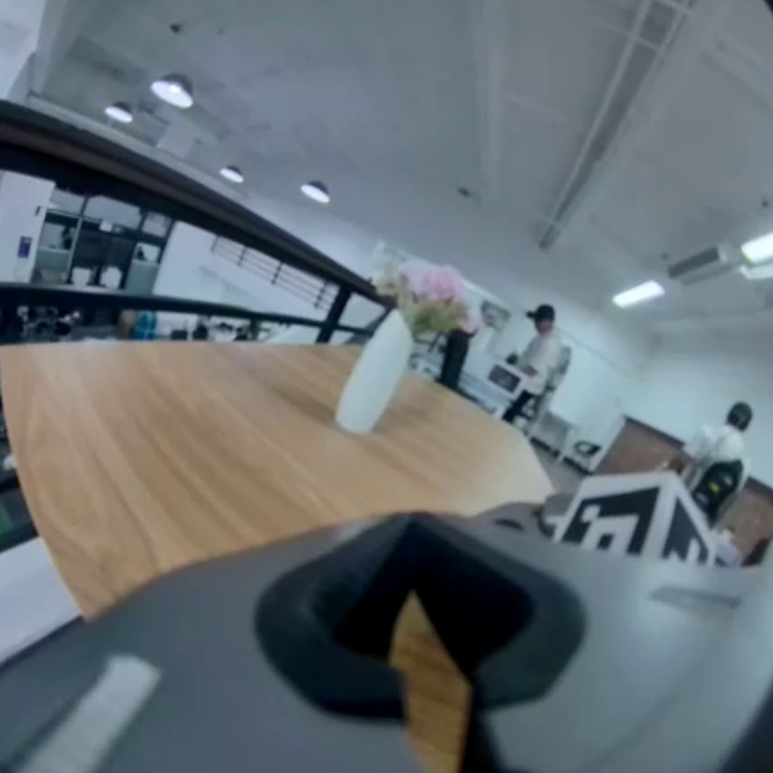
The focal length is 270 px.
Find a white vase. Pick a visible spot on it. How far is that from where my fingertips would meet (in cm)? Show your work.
Where the fingertips would meet: at (424, 501), depth ≈ 11.0 cm
White vase: at (382, 361), depth ≈ 40.0 cm
Forward = object depth − fingertip depth = 40.0 − 11.0 = 29.0 cm
Right of the fingertips ≈ -4.3 cm
Down from the fingertips ≈ -7.8 cm
Straight-line distance = √(forward² + right² + down²) = √(29.0² + (-4.3)² + (-7.8)²) = 30.3 cm
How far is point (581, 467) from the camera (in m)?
4.481
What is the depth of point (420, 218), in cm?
455.0
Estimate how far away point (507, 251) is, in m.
4.448
